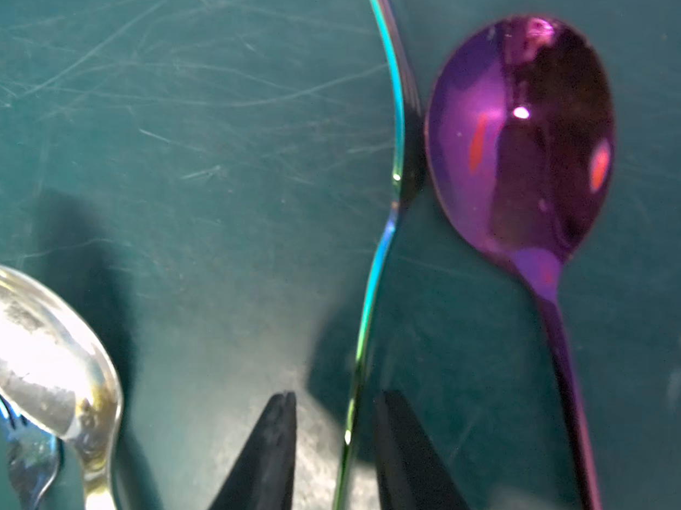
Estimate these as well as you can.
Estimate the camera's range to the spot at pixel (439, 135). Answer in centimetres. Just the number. 8.7
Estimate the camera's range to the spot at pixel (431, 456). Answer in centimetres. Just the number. 7.6
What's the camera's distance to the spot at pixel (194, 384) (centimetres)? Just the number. 12.0
